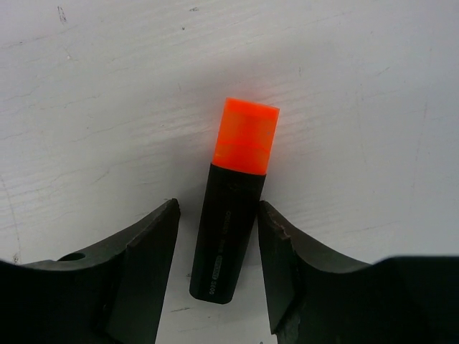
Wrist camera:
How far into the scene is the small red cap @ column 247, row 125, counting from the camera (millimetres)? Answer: Roughly 124 mm.
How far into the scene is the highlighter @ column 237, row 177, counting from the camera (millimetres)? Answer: Roughly 130 mm.
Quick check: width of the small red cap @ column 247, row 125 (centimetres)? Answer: Roughly 2.5 cm.
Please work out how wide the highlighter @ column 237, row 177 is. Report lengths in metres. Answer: Roughly 0.026 m.
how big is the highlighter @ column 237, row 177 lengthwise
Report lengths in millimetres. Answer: Roughly 102 mm.
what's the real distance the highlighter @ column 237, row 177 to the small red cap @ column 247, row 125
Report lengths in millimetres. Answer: Roughly 24 mm.
